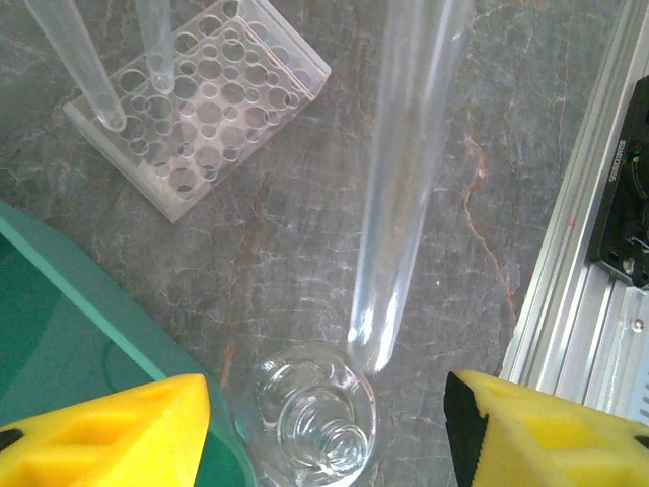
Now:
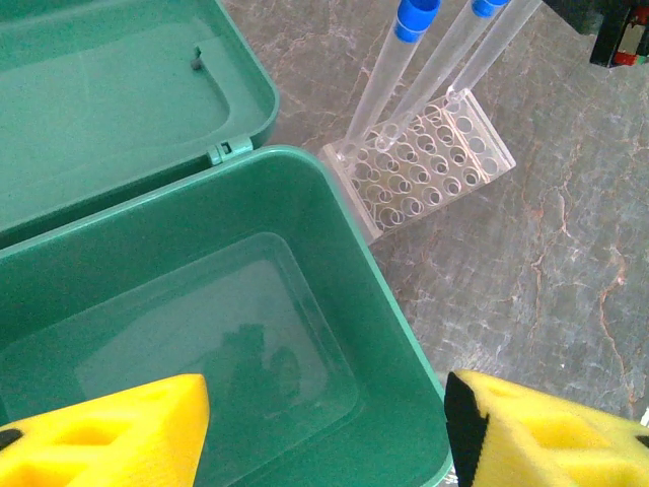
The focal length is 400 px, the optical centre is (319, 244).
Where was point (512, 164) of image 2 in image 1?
[327, 72]
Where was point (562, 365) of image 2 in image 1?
[437, 283]
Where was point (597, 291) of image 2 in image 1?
[460, 192]
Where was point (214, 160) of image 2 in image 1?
out of view
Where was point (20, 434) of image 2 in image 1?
on the gripper
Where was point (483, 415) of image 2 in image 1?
on the gripper
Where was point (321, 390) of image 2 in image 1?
hidden
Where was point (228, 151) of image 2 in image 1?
out of view
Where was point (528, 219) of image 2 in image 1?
[371, 131]
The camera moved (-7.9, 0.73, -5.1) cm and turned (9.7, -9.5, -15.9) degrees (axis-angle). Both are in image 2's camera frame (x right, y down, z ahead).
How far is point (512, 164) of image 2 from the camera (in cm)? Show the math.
Same point in image 1: (327, 72)
Lens distortion: small
With the camera's turn undone = (327, 72) rotated by (-9.7, 9.5, 15.9) degrees = (428, 161)
Disparity in x = 428 - 512 = -84 px
Pixels from centre = 428 - 319 = 109 px
Depth = (focal length * move right - pixels from centre * move ahead) / disparity = (400 * (-7.9) - 109 * (-5.1)) / (-84) = (-3160 - (-555.9)) / (-84) = -2604.1 / (-84) = 31.0 cm
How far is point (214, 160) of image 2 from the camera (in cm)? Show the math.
Same point in image 1: out of view, so can't triangulate
Depth ≈ 16.7 cm
